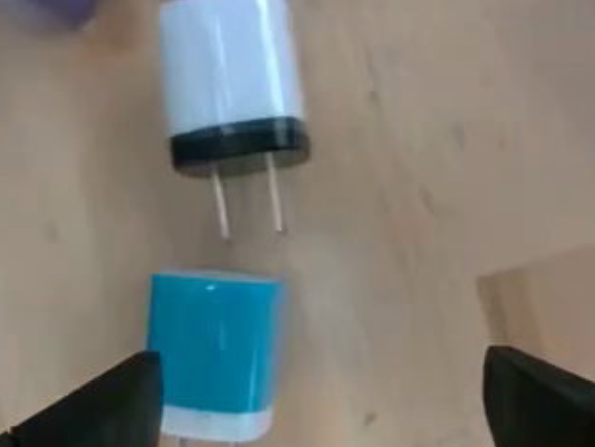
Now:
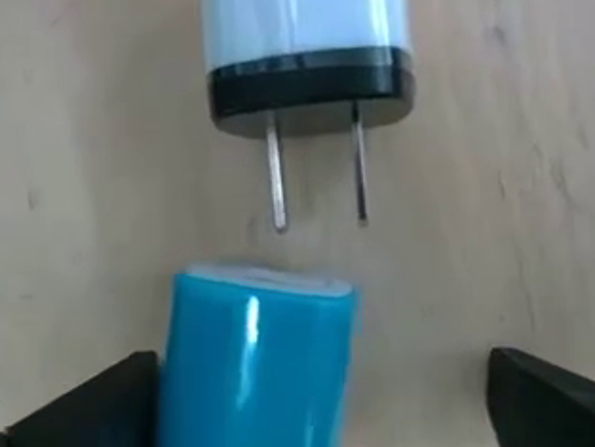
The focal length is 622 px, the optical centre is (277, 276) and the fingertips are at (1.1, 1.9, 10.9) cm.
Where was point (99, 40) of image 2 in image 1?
[95, 113]
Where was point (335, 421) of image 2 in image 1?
[270, 365]
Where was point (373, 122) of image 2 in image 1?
[283, 165]
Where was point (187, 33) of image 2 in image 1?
[153, 109]
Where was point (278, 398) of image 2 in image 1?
[229, 352]
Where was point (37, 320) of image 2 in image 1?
[58, 322]
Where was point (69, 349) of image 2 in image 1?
[82, 341]
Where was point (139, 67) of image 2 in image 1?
[123, 131]
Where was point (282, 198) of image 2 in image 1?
[226, 219]
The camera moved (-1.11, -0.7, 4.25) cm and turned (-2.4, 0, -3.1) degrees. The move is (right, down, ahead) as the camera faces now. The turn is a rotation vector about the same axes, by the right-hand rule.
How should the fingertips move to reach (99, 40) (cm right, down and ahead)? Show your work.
Same point in image 1: (95, 113)
Lens distortion: small
Corrected for the turn = (95, 113) rotated by (2.4, 0, 3.1) degrees = (103, 75)
Shift in y = 75 - 40 = 35 px
Pixels from centre = 75 - 276 = -201 px
Depth = (focal length · move down - pixels from centre · move ahead) / shift = (622 · (-0.7) - (-201) · 4.25) / 35 = (-435.4 - (-854.25)) / 35 = 418.85 / 35 = 12.0 cm
Right of the camera = (x - centre x) · depth / focal length = (99 - 277) · 12.0 / 622 = -3.4 cm
Down from the camera = (y - centre y) · depth / focal length = (40 - 276) · 12.0 / 622 = -4.6 cm
Offset = (right, down, depth) - fingertips = (-3.4, -4.6, 12.0) - (1.1, 1.9, 10.9) = (-4.5, -6.5, 1.1) cm
Between the fingers? no
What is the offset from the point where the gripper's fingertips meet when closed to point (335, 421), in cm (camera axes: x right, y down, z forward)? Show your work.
Same point in image 1: (270, 365)
Lens distortion: small
Corrected for the turn = (270, 365) rotated by (2.4, 0, 3.1) degrees = (266, 338)
Shift in y = 338 - 421 = -83 px
Pixels from centre = 338 - 276 = 62 px
Depth = (focal length · move down - pixels from centre · move ahead) / shift = (622 · (-0.7) - 62 · 4.25) / (-83) = (-435.4 - 263.5) / (-83) = -698.9 / (-83) = 8.4 cm
Right of the camera = (x - centre x) · depth / focal length = (335 - 277) · 8.4 / 622 = 0.8 cm
Down from the camera = (y - centre y) · depth / focal length = (421 - 276) · 8.4 / 622 = 2.0 cm
Offset = (right, down, depth) - fingertips = (0.8, 2.0, 8.4) - (1.1, 1.9, 10.9) = (-0.3, 0.1, -2.5) cm
Between the fingers? yes
